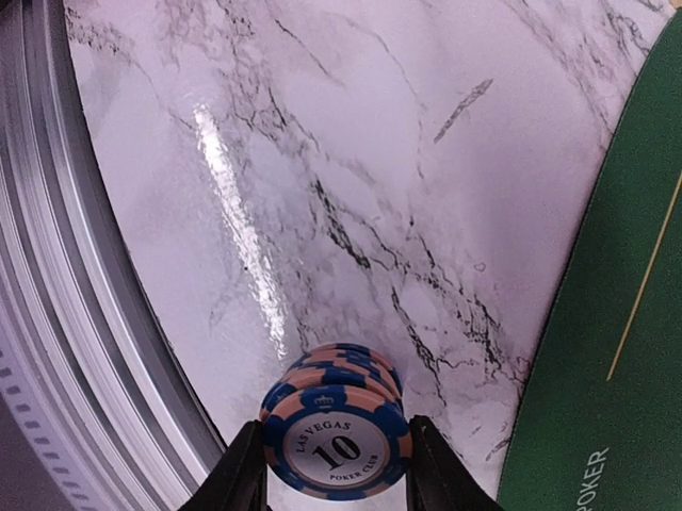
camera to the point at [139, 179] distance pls 0.112 metres
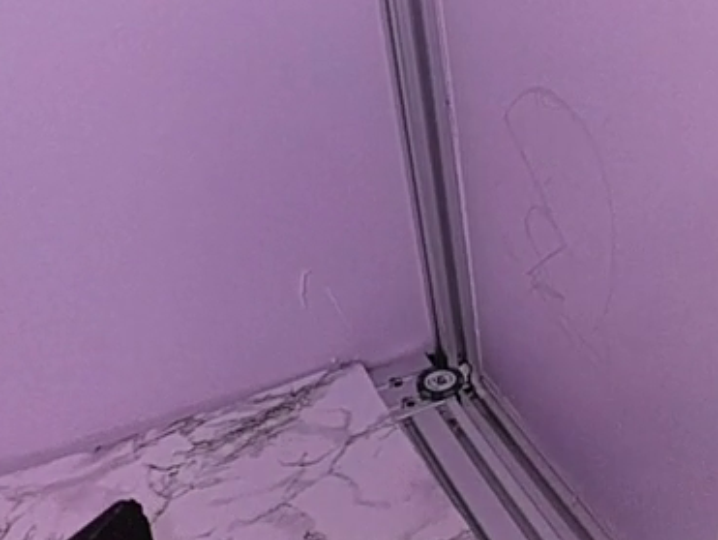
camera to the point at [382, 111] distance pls 0.483 metres
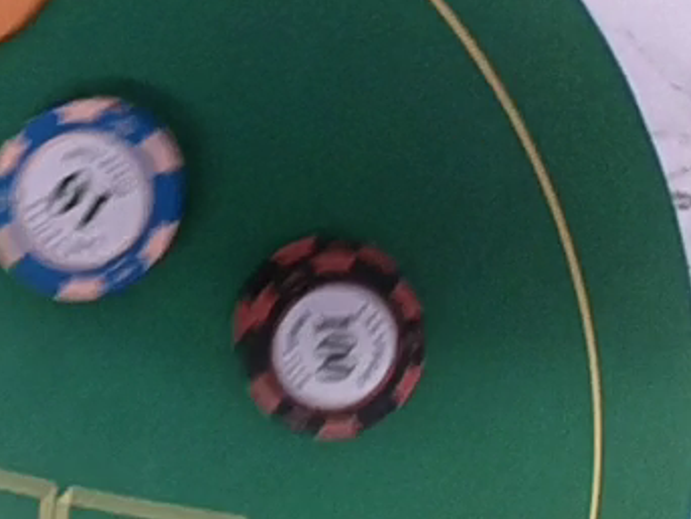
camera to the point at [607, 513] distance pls 0.175 metres
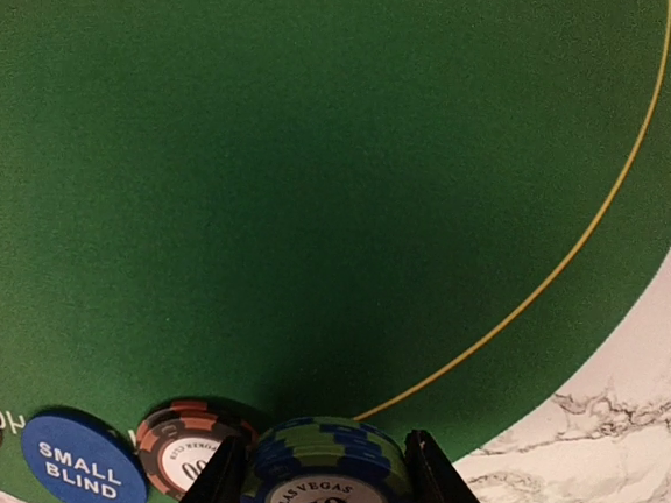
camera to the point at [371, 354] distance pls 0.101 metres
